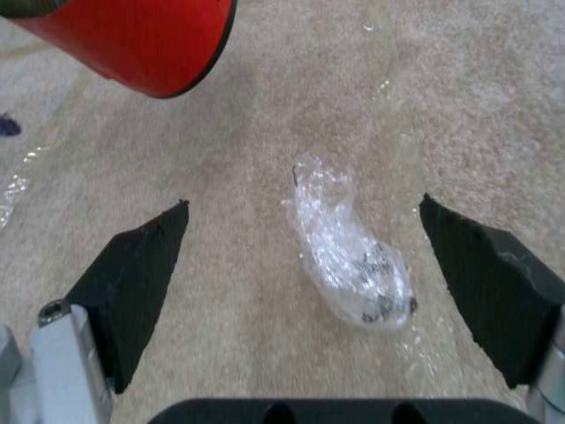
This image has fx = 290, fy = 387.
Prompt: Check whether the spot at pixel (546,312) lies at a greater depth than the wrapper. (yes/no)
Response: no

Prompt: Which is farther away in this picture, the spot at pixel (367,113) or the spot at pixel (448,308)?
Response: spot at pixel (367,113)

Prompt: how far away is the spot at pixel (233,370) from the camera in this shot
(in cm) Just the number.
Response: 25.2

